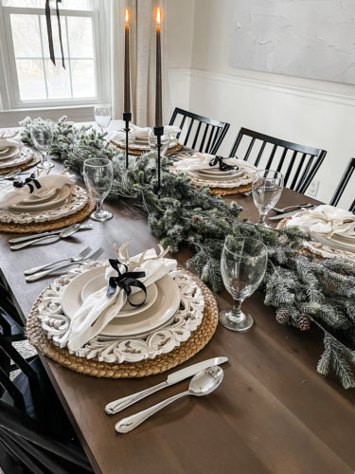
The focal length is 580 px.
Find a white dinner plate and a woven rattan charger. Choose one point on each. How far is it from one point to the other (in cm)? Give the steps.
White dinner plate: at (135, 320), depth ≈ 110.5 cm
Woven rattan charger: at (129, 367), depth ≈ 102.4 cm
Offset in the image plane ≈ 7.1 cm
Depth offset = 110.5 − 102.4 = 8.1 cm
Straight-line distance = √(offset in the image plane² + depth offset²) = √(7.1² + 8.1²) = 10.8 cm
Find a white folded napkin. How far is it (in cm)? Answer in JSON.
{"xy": [113, 302], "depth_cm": 109.6}
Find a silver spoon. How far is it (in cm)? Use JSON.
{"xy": [194, 389], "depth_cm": 99.8}
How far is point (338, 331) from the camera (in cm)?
113.1
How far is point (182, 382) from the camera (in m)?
1.016
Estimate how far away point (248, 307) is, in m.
1.222
